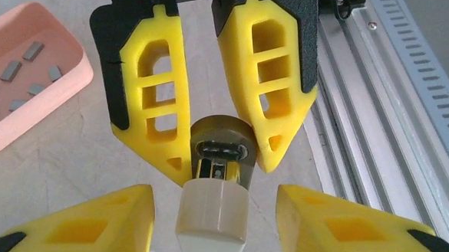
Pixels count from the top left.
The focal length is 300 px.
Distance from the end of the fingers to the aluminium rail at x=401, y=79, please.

31.8 centimeters

